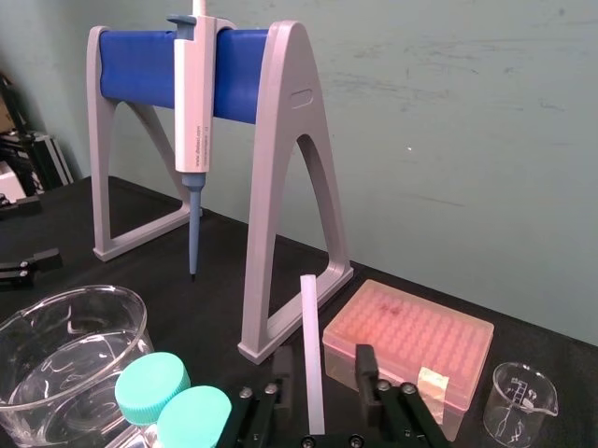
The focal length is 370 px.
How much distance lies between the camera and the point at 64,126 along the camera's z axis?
139.7 centimetres

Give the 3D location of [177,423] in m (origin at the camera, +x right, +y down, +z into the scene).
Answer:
(-0.055, 0.085, 0.161)

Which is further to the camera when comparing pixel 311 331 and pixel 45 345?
pixel 45 345

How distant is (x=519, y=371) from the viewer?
267 mm

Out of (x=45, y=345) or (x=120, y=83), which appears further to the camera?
(x=120, y=83)

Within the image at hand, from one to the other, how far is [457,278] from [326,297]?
411 mm

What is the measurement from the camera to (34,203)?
0.356 m

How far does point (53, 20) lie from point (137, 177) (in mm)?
520

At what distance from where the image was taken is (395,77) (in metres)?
0.602

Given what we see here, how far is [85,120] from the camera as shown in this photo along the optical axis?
128.1cm

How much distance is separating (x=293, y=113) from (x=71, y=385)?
23.8cm

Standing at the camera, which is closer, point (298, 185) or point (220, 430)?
point (220, 430)

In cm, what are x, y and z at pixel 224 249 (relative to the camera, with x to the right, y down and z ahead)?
(-10.6, 2.7, 50.0)

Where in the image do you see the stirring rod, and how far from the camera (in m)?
[310,346], 0.162 m

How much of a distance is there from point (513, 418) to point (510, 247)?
43.7 cm

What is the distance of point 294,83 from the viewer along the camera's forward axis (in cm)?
26.9

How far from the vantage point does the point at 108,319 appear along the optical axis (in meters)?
0.264

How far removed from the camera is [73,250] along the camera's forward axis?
0.513 meters
